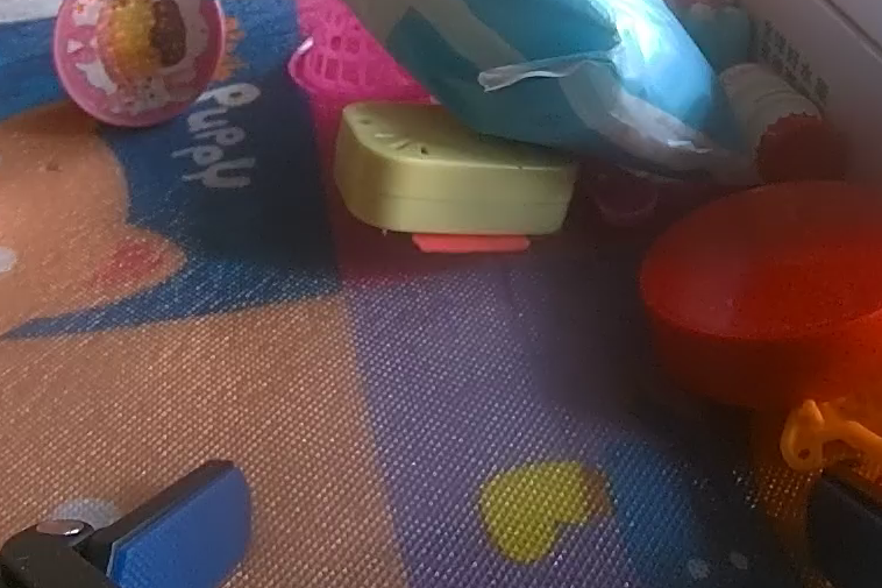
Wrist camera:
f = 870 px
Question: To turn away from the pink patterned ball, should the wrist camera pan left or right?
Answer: Right

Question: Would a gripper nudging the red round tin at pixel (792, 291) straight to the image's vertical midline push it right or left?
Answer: Left

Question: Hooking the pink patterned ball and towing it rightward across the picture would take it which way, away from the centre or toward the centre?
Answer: Toward the centre

